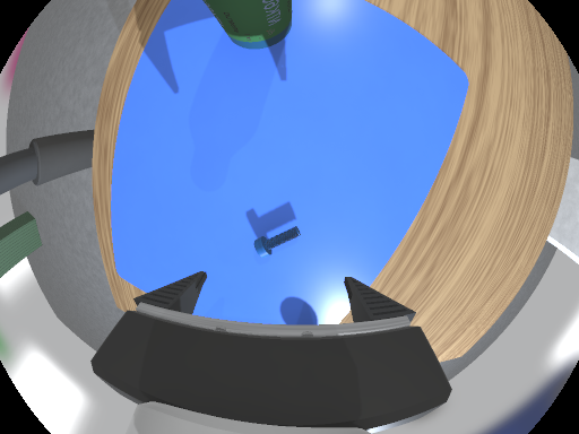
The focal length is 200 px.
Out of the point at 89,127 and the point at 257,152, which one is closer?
the point at 257,152

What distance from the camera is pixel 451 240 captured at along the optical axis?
0.194 metres

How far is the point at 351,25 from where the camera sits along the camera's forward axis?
114 millimetres

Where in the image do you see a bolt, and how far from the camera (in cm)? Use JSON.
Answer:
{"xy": [276, 241], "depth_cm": 17.8}

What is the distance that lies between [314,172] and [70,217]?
1.971 meters

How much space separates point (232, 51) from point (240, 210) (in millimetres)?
148

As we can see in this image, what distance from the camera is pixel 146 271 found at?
217 millimetres

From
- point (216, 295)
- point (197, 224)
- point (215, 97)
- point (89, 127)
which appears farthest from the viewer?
point (89, 127)

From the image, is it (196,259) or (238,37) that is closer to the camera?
(238,37)

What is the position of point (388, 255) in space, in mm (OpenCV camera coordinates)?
(109, 43, 199)

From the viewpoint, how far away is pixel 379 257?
7.87 inches

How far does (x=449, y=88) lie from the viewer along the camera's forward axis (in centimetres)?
12.8

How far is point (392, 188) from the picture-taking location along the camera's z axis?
6.75 inches

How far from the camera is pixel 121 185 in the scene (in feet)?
0.566

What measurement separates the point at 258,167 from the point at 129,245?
0.202 m

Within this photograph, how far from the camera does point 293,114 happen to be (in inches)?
5.91

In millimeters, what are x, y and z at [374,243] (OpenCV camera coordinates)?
(88, 27, 193)

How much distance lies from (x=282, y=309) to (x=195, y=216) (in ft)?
0.489
